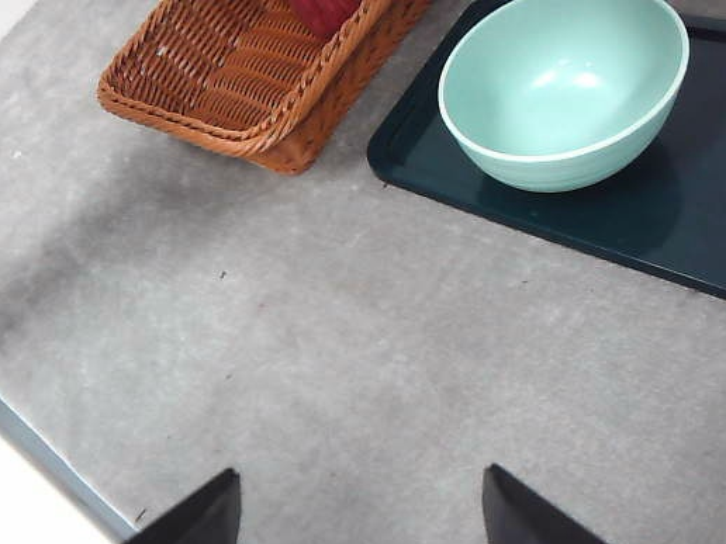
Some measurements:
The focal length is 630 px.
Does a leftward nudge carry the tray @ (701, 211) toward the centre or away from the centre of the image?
Toward the centre
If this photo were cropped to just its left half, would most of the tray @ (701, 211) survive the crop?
No
